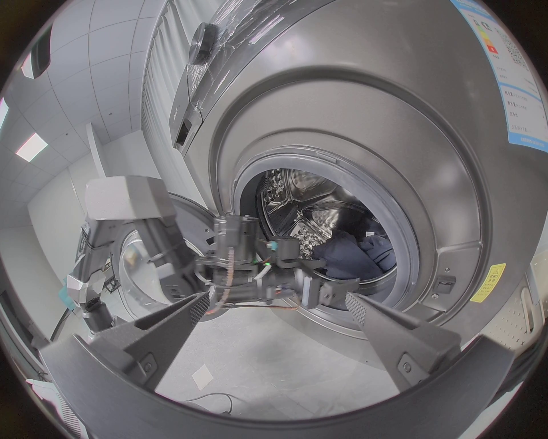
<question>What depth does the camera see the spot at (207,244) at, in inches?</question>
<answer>13.1 in or so.</answer>
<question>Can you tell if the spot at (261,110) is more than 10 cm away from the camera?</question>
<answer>Yep.</answer>
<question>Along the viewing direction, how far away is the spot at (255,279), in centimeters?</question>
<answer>The depth is 21.3 cm.</answer>
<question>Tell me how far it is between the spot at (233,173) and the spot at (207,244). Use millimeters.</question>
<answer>Best guess: 190 mm.</answer>
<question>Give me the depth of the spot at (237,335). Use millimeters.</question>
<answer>About 573 mm from the camera.</answer>
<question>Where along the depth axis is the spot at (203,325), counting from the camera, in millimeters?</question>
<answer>Depth: 666 mm.</answer>
